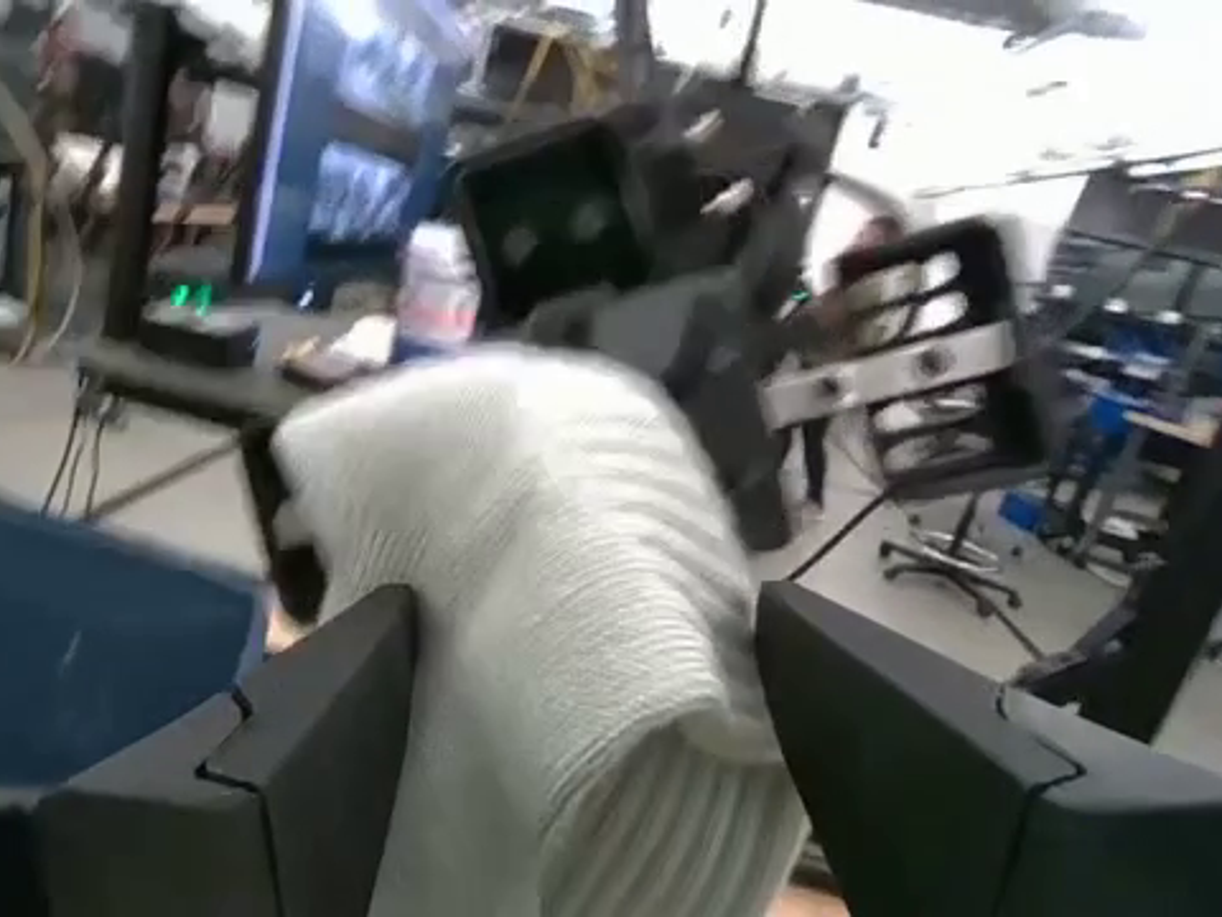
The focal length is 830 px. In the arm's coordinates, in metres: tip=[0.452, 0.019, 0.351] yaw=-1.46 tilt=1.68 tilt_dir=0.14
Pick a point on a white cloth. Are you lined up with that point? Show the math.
White cloth: pixel (500, 475)
Going straight down, the gripper lands at: (578, 610)
Error right in the picture ~ -0.014 m
Error up in the picture ~ 0.004 m
Picture right, in the arm's axes = (cos(yaw), sin(yaw)) = (cos(-1.46), sin(-1.46)) = (0.111, -0.994)
Picture up, in the arm's axes = (-sin(yaw), cos(yaw)) = (0.994, 0.111)
Move = error right * picture right + error up * picture up = -0.014 * (0.111, -0.994) + 0.004 * (0.994, 0.111) = (0.002, 0.014) m
Goal = tip + move = (0.452, 0.019) + (0.002, 0.014) = (0.454, 0.033) m
Distance to move = sqrt(0.002**2 + 0.014**2) = 0.014 m
Lined up (within 0.02 m)? 0.014 < 0.02, so yes
